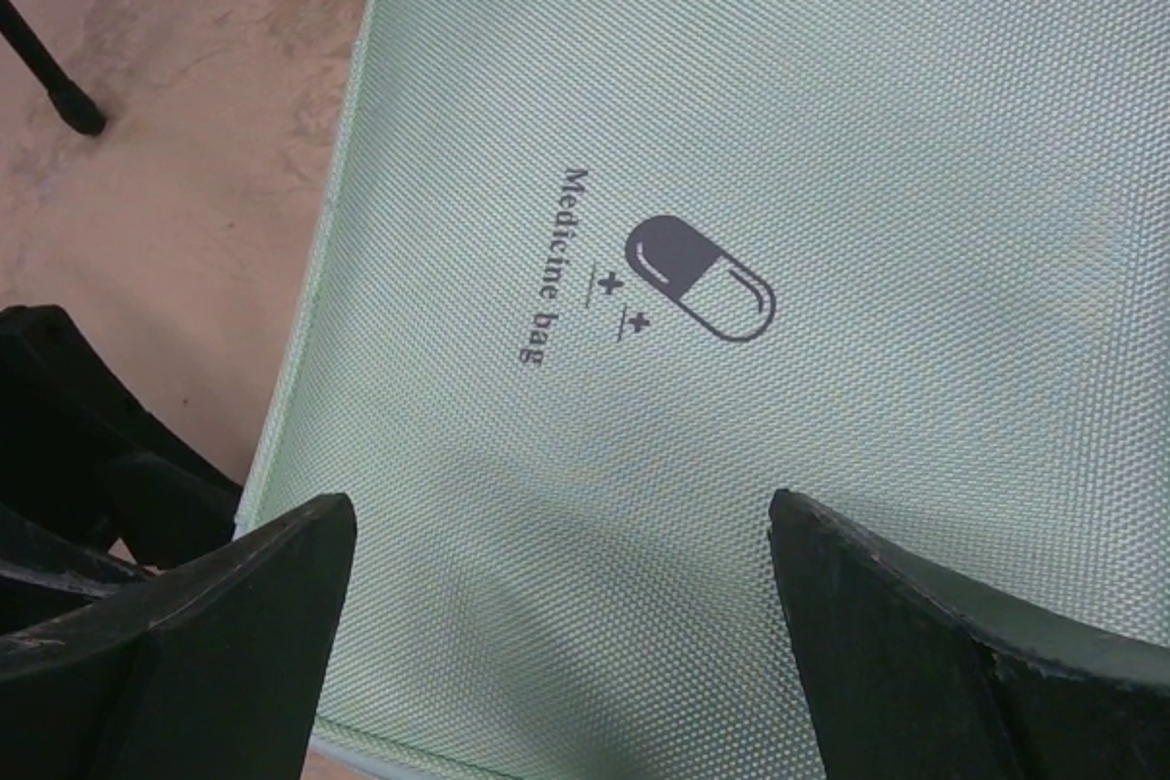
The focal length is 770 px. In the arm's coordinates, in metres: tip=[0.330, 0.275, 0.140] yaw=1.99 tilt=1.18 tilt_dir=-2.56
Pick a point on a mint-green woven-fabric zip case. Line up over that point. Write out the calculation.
Mint-green woven-fabric zip case: pixel (701, 226)
Where the gripper would land: (595, 523)
Offset right in the picture ≈ 0.027 m
Offset up in the picture ≈ 0.066 m
Picture right, in the arm's axes = (cos(yaw), sin(yaw)) = (cos(1.99), sin(1.99)) = (-0.407, 0.913)
Picture up, in the arm's axes = (-sin(yaw), cos(yaw)) = (-0.913, -0.407)
Move = offset right × picture right + offset up × picture up = 0.027 × (-0.407, 0.913) + 0.066 × (-0.913, -0.407) = (-0.071, -0.002) m
Target = tip + move = (0.330, 0.275) + (-0.071, -0.002) = (0.259, 0.273) m
Length of the move = √((-0.071)² + (-0.002)²) = 0.071 m
Lined up already (within 0.02 m)? 0.071 ≥ 0.02, so no
